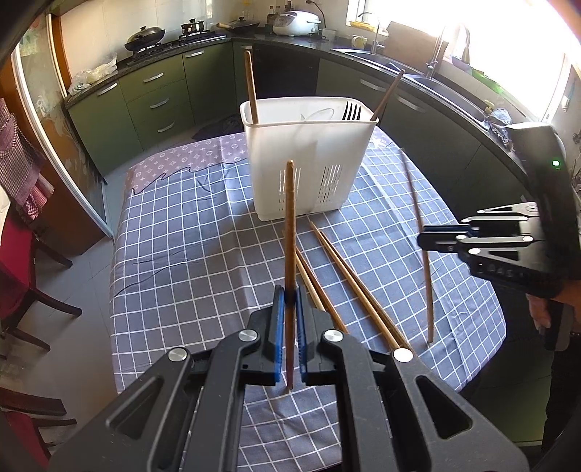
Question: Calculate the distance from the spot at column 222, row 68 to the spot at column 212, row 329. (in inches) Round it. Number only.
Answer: 71

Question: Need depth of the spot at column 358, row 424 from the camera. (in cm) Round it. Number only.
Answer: 4

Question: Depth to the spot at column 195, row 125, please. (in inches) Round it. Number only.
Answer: 61

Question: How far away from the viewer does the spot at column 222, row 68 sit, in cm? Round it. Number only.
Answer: 129

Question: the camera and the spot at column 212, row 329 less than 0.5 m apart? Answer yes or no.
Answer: yes

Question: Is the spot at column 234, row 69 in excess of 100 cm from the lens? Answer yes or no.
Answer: yes

